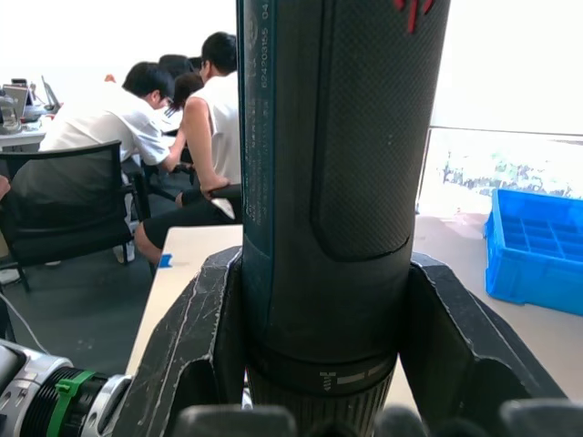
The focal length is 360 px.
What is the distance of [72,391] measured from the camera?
244 mm

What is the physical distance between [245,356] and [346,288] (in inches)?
1.20

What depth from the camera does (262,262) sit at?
0.07 meters

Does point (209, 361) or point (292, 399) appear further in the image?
point (292, 399)

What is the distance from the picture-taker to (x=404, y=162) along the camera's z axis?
0.06 meters

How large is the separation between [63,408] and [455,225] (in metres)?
0.69

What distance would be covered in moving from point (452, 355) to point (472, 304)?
0.01 m

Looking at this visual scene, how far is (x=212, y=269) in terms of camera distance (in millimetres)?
74

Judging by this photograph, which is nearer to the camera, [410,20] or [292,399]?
[410,20]

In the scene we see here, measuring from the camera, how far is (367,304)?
6.9 centimetres

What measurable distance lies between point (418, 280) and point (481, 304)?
0.01 metres

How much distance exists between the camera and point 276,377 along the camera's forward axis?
0.08m

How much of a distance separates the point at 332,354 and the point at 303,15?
6.1 centimetres

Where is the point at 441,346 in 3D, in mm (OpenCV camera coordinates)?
(27, 23, 64)

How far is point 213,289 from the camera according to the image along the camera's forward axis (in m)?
0.07

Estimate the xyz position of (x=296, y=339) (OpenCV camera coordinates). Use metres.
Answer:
(0.001, 0.024, 0.071)

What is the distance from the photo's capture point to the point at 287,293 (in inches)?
2.64

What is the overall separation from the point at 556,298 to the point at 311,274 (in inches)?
20.16

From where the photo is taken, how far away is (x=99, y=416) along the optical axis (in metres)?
0.24

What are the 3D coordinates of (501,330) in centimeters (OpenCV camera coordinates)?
(3.6, 1.9, 6.0)
